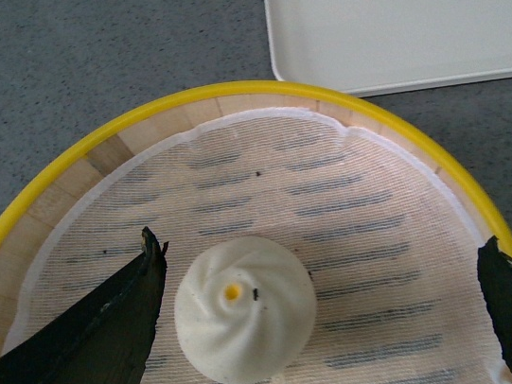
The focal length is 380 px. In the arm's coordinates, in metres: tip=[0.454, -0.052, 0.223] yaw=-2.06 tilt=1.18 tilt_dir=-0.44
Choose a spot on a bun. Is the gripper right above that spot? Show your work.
Bun: pixel (245, 311)
Going straight down, the gripper lands at: (319, 324)
Error right in the image ≈ -0.025 m
Error up in the image ≈ -0.001 m
Image right, in the arm's axes = (cos(yaw), sin(yaw)) = (cos(-2.06), sin(-2.06)) = (-0.470, -0.883)
Image up, in the arm's axes = (-sin(yaw), cos(yaw)) = (0.883, -0.470)
Move = error right × image right + error up × image up = -0.025 × (-0.470, -0.883) + (-0.001) × (0.883, -0.470) = (0.011, 0.023) m
Target = tip + move = (0.454, -0.052) + (0.011, 0.023) = (0.465, -0.029) m
Length of the move = √(0.011² + 0.023²) = 0.025 m
Lined up (within 0.02 m)? 0.025 ≥ 0.02, so no
